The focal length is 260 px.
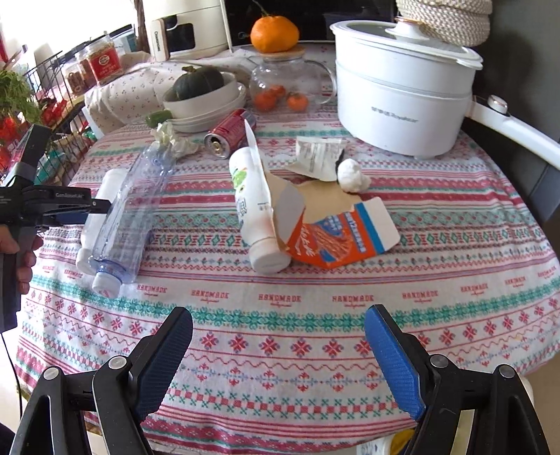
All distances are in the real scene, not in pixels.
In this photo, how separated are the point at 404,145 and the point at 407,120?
0.04 metres

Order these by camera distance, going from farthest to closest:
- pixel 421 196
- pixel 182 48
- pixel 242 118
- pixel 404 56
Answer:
1. pixel 182 48
2. pixel 242 118
3. pixel 421 196
4. pixel 404 56

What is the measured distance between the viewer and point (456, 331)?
0.20 metres

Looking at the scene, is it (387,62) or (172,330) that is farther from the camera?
(387,62)

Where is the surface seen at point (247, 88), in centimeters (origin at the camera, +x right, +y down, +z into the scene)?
(-6.7, -29.3, 45.8)

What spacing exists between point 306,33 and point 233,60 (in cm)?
17.1

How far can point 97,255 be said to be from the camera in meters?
0.23

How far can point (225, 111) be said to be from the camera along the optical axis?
426 millimetres

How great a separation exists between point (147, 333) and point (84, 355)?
0.09m

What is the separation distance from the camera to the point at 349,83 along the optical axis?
12.71 inches

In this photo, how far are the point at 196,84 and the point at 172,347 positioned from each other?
0.47 metres

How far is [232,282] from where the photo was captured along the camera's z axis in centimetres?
26.4

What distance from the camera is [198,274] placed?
27.2 centimetres

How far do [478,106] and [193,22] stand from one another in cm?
62.9

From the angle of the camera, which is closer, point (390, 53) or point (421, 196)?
point (390, 53)

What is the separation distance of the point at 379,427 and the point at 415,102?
1.184 feet

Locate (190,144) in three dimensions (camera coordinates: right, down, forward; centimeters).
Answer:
(-14.7, -15.1, 39.3)

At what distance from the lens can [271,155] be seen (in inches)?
15.21

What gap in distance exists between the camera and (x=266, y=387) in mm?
198

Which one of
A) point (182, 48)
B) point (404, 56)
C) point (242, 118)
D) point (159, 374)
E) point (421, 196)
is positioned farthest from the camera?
point (182, 48)

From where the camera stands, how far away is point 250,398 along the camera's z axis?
0.630ft

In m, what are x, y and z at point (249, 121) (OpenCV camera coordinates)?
(-0.051, -0.187, 0.398)
